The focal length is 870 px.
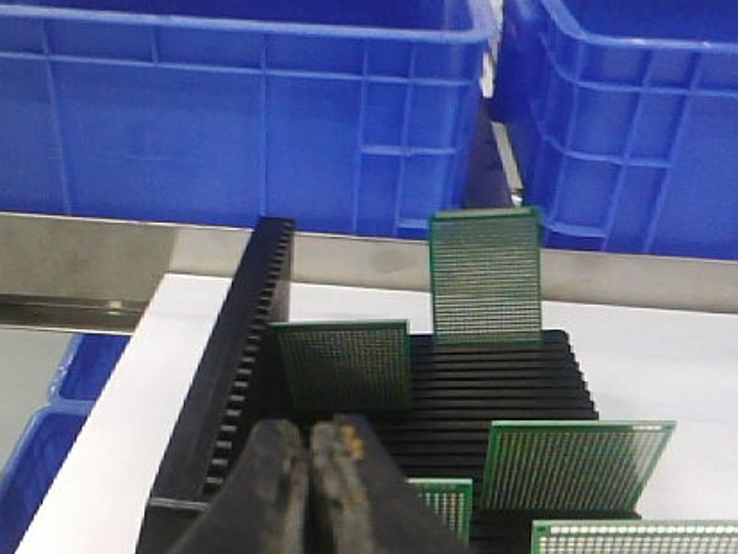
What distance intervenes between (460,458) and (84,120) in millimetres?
341

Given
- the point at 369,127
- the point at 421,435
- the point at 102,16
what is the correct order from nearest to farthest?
the point at 421,435 < the point at 102,16 < the point at 369,127

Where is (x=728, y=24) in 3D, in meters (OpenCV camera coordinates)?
(0.330, -0.233, 0.839)

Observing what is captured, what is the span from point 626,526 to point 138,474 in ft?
0.785

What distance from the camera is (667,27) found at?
840 mm

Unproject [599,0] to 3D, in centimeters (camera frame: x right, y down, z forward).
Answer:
(21.1, -25.4, 82.6)

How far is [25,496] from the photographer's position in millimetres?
941

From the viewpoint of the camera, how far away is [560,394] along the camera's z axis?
442 mm

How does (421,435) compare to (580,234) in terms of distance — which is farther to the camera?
(580,234)

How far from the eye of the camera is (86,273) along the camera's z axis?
619 millimetres

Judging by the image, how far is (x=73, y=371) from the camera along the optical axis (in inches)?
41.01

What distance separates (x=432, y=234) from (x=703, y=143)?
0.213 meters

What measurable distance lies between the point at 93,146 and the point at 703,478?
41.8 centimetres

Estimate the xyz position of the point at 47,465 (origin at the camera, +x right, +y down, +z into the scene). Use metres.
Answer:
(-0.372, 0.218, 0.990)

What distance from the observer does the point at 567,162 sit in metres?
0.591

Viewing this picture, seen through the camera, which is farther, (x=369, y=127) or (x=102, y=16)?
(x=369, y=127)

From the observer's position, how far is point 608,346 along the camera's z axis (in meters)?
0.568

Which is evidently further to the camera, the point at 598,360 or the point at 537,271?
the point at 598,360

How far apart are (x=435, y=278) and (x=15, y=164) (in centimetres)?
30.7

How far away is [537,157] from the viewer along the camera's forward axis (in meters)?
0.624

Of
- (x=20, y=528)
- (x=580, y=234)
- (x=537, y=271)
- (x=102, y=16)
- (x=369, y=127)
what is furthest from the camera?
(x=20, y=528)

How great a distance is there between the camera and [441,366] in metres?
0.467

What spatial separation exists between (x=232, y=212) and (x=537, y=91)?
23.7cm
